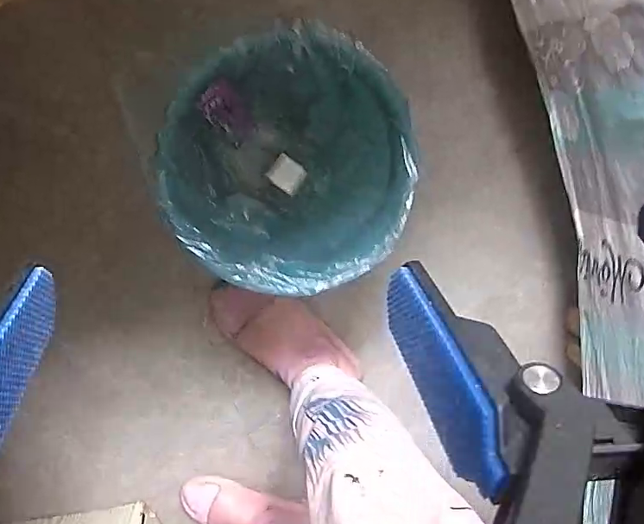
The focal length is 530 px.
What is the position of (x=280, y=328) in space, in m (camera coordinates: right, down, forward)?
(-0.059, 0.098, 0.775)

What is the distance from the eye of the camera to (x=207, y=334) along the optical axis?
77.4 centimetres

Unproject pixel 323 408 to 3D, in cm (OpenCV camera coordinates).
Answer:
(0.5, 14.8, 52.3)

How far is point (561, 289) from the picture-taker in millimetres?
879

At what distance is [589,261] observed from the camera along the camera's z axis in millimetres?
707

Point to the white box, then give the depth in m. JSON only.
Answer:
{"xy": [287, 173], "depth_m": 0.668}

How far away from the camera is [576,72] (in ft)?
1.858

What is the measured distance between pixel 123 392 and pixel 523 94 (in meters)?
0.783

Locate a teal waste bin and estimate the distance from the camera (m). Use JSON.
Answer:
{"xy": [380, 208], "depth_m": 0.533}

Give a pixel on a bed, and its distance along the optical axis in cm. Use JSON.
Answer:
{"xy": [642, 18], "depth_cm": 42.0}

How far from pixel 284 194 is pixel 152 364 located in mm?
330

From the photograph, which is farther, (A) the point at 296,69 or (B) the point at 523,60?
(B) the point at 523,60

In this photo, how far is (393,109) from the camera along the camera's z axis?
1.593 ft

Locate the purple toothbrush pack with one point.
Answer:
(221, 110)

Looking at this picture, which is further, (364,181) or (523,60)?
(523,60)

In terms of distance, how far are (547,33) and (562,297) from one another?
1.577 ft

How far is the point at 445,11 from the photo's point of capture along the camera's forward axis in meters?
0.736

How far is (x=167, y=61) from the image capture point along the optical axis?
674mm

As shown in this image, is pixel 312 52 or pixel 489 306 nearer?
pixel 312 52

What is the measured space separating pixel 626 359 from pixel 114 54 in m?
0.858

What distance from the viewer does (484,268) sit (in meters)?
0.838
